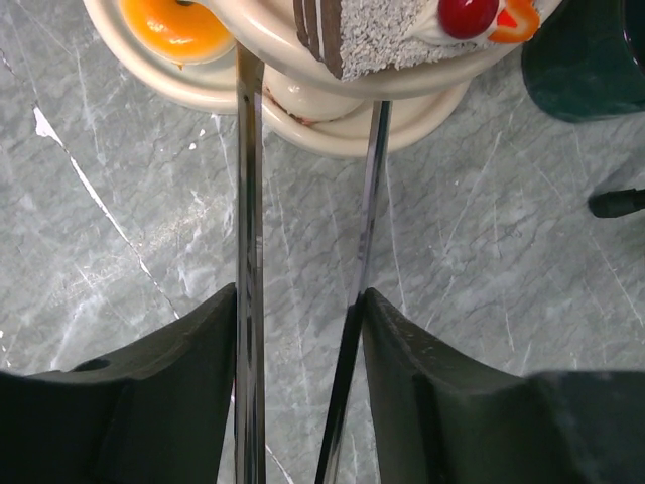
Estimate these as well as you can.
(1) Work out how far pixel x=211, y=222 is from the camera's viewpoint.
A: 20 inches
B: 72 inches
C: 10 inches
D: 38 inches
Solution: C
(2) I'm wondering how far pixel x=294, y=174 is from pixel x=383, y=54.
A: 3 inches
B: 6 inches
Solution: B
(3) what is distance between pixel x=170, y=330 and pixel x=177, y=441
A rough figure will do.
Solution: 1 inch
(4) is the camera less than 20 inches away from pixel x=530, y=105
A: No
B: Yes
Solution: B
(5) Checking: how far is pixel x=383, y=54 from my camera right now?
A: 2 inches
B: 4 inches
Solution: B
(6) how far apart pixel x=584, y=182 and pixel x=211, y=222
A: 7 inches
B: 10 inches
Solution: B
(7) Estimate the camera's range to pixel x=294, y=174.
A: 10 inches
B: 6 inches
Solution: A
